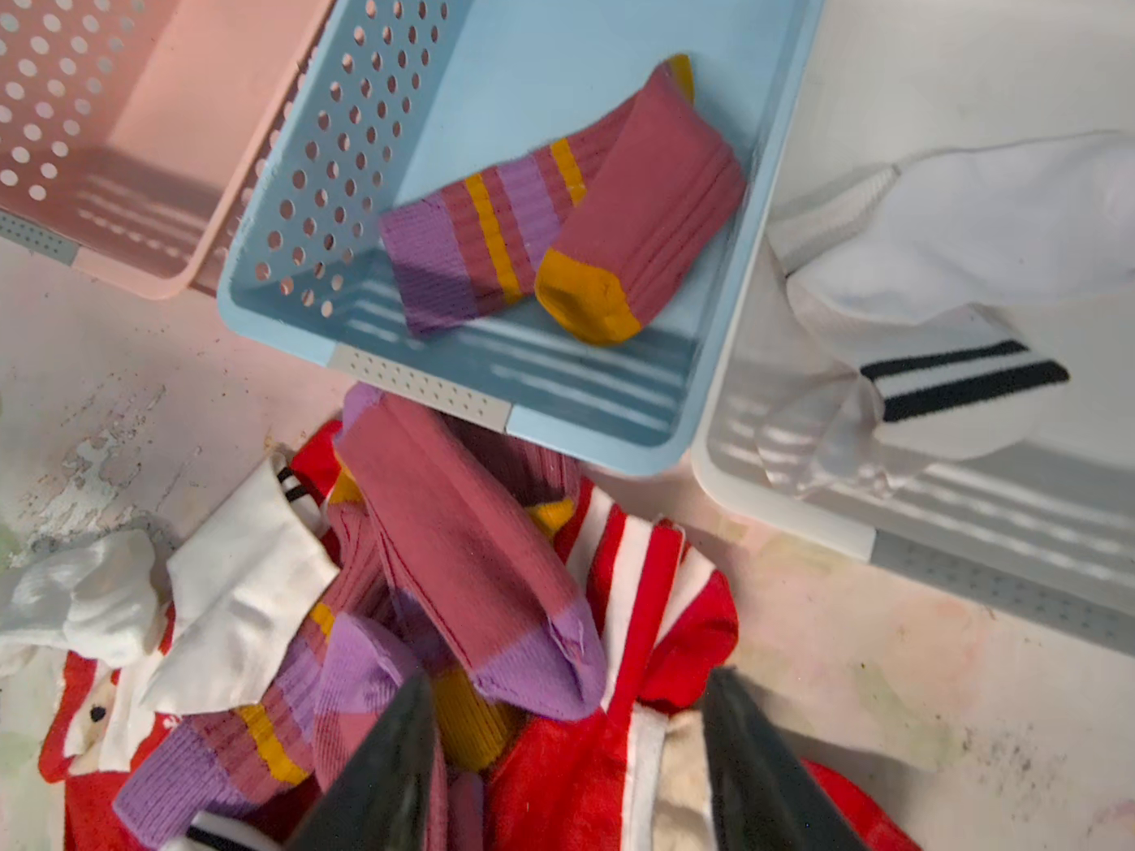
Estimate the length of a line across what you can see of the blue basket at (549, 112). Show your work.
Physical span ≈ 21.2 cm
Edges: (322, 39), (772, 185)
Span in pixels = sqrt((772 - 322)^2 + (185 - 39)^2) = 473 px
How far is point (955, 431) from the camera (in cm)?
22.4
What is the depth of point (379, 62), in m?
0.288
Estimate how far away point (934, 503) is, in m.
0.255
